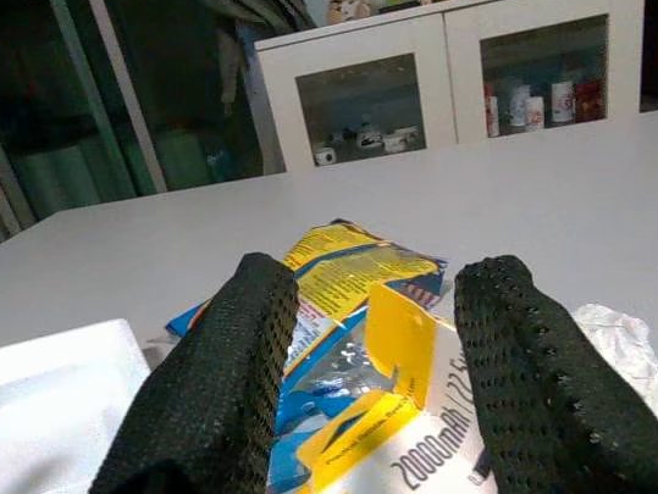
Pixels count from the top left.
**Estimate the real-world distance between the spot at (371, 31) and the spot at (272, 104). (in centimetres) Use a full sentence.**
The straight-line distance between the spot at (371, 31) and the spot at (272, 104) is 23.3cm.

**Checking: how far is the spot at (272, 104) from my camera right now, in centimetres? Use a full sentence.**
From the lens, the spot at (272, 104) is about 96.7cm away.

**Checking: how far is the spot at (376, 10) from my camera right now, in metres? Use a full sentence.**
The spot at (376, 10) has a depth from the camera of 1.110m.

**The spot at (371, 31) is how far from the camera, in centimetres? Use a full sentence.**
The distance from the camera to the spot at (371, 31) is 90.0cm.

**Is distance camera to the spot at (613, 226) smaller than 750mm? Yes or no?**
yes

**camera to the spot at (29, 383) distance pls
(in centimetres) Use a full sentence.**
From the lens, the spot at (29, 383) is about 26.2cm away.

